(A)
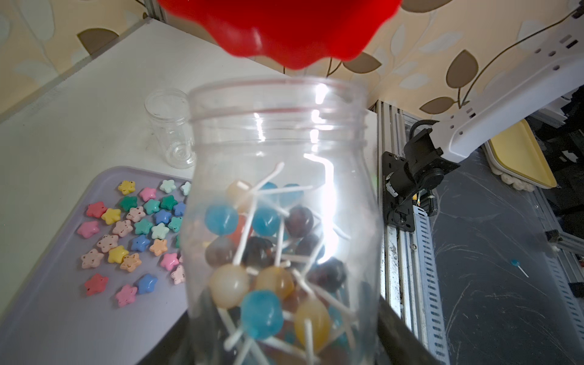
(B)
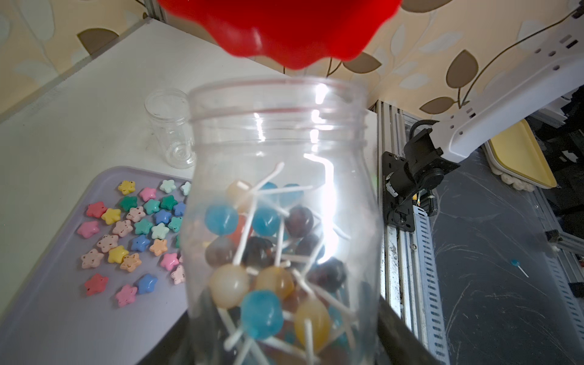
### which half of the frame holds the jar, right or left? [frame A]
Left.

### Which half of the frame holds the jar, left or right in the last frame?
Left.

